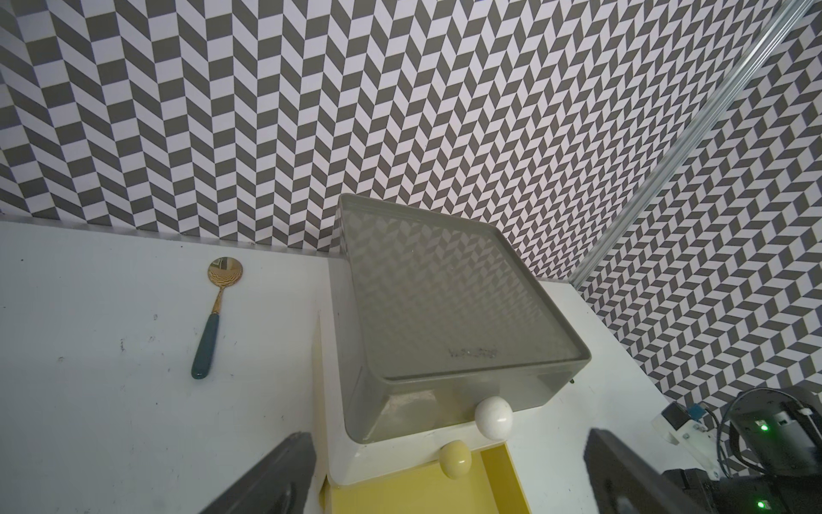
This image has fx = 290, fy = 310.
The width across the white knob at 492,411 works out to 0.03 metres.
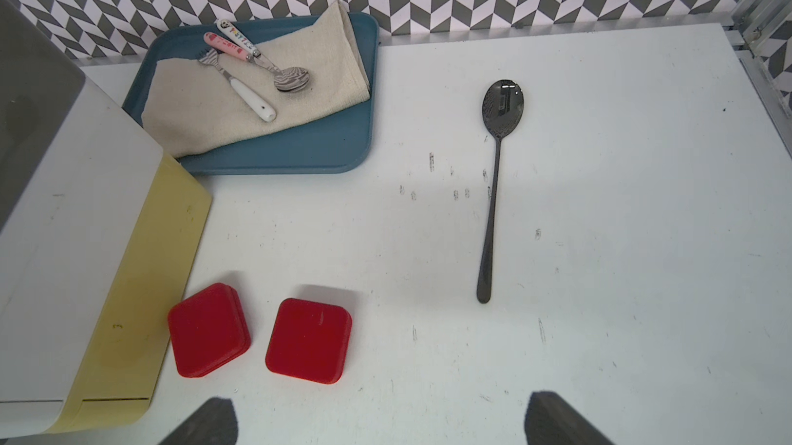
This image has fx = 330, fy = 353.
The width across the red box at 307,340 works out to 0.06 metres.
